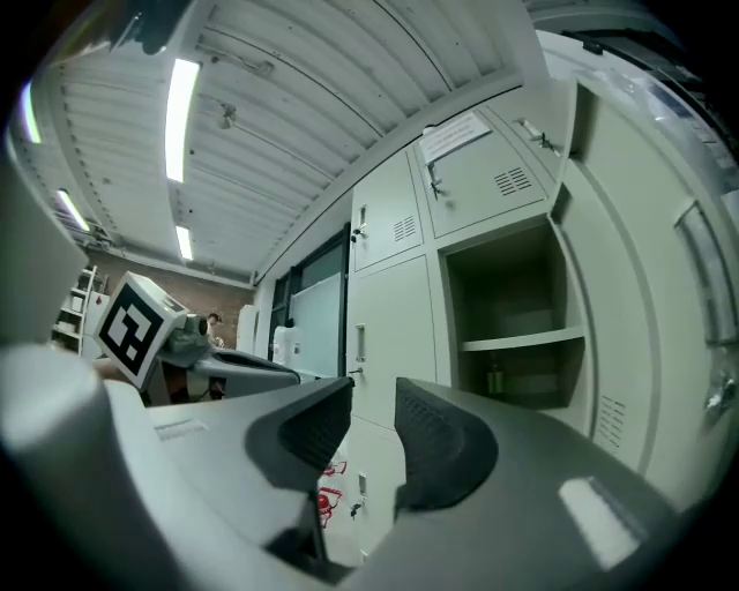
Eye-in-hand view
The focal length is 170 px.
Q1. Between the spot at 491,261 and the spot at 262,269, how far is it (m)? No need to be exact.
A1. roughly 4.31 m

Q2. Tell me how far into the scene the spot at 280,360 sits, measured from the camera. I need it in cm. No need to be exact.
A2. 142 cm from the camera.

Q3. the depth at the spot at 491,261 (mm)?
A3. 448 mm, roughly.

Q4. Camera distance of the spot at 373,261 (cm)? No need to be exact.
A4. It's about 52 cm away.

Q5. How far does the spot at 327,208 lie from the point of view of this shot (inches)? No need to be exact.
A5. Its depth is about 74 in.

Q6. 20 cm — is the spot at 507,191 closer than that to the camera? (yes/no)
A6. No.

